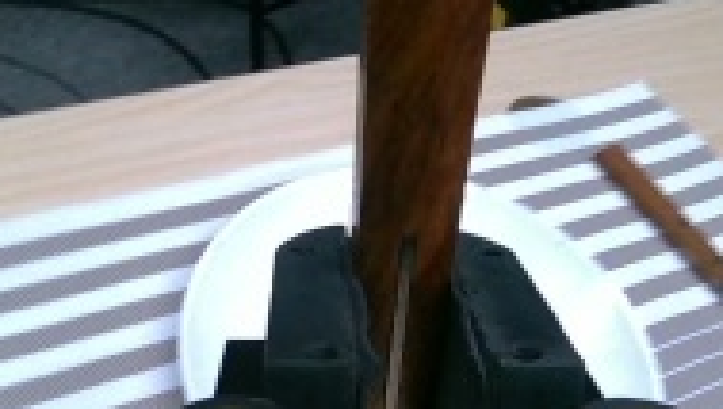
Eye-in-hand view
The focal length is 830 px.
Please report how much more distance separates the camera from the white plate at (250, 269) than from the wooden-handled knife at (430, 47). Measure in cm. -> 27.9 centimetres
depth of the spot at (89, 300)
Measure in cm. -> 34.1 centimetres
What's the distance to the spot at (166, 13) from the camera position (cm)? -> 149.2 centimetres
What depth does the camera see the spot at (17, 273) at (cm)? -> 34.3 centimetres
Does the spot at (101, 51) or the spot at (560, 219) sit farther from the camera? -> The spot at (101, 51)
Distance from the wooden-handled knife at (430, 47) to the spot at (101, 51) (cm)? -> 141.7 centimetres
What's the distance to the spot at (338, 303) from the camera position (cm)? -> 8.7 centimetres
